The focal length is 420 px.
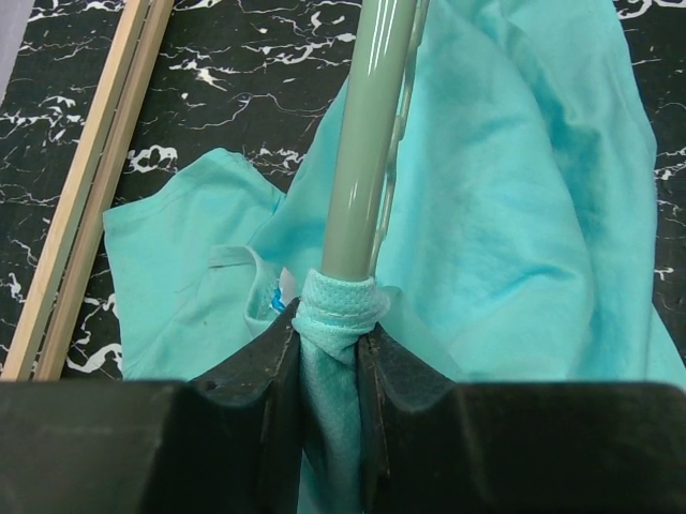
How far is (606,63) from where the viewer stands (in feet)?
0.993

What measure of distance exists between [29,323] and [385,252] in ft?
0.846

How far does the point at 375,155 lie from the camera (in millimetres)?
98

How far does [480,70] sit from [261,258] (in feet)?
0.651

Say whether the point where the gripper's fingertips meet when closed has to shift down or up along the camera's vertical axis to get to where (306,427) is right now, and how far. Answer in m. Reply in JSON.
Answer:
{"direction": "down", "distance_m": 0.025}

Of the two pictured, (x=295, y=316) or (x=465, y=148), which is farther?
(x=465, y=148)

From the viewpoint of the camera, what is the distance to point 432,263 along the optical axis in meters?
0.273

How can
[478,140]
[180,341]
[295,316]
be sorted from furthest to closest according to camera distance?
[180,341] > [478,140] > [295,316]

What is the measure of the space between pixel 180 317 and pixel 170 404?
0.285 meters

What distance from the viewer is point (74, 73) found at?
1.301ft

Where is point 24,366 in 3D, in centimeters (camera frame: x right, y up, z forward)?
(-22.0, -7.6, 29.4)

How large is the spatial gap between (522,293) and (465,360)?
51 millimetres

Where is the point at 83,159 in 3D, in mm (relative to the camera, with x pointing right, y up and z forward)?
(-193, 77, 319)

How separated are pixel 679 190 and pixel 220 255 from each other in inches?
12.64

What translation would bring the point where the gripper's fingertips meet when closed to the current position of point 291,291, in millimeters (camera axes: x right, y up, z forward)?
(-29, -3, 141)

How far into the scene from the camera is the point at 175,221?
334 millimetres

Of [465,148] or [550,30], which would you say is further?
[550,30]

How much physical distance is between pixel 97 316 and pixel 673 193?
436 mm

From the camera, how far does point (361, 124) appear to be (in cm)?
9.7

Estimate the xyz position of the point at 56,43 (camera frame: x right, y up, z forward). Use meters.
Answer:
(-0.275, 0.213, 0.409)

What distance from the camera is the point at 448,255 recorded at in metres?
0.269

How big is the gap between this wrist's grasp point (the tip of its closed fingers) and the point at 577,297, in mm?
149

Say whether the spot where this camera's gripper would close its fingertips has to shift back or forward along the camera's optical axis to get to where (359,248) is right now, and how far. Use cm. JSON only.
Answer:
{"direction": "back", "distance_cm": 4.6}

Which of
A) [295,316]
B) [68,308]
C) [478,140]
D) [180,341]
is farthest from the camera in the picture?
[68,308]

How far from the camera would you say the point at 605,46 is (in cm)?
30.7

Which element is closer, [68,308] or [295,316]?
[295,316]

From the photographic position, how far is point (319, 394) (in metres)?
0.107
